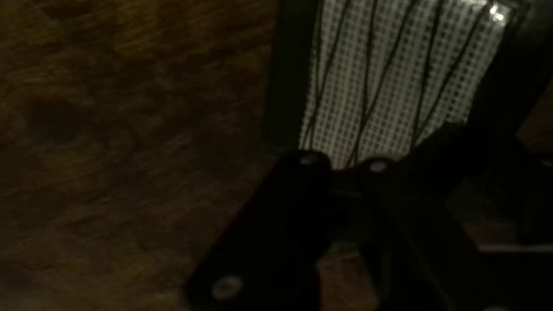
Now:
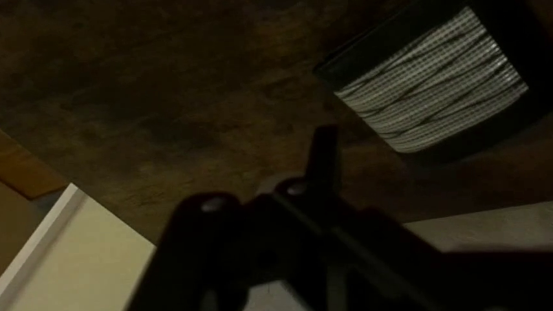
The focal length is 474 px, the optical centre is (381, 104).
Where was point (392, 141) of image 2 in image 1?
hidden
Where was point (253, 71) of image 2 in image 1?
[53, 207]
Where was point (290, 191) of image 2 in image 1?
on the gripper
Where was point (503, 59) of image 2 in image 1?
hidden
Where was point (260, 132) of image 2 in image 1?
[79, 273]
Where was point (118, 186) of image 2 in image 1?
out of view
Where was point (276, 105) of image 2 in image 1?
[87, 243]
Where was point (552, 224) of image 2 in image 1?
out of view
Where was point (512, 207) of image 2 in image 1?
out of view
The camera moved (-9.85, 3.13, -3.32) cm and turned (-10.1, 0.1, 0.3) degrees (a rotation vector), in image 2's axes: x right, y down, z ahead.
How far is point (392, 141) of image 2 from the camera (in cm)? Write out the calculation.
Same point in image 1: hidden, so can't triangulate
Estimated depth ≈ 28.5 cm
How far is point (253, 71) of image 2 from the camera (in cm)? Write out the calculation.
Same point in image 1: (53, 207)
Lens distortion: small
With the camera's turn undone = (53, 207) rotated by (10.1, -0.1, -0.3) degrees = (59, 124)
Disparity in x = 59 - 253 = -194 px
Pixels from centre = 59 - 381 = -322 px
Depth = (focal length * move right - pixels from centre * move ahead) / disparity = (474 * (-9.85) - (-322) * (-3.32)) / (-194) = (-4668.9 - 1069.04) / (-194) = -5737.94 / (-194) = 29.6 cm
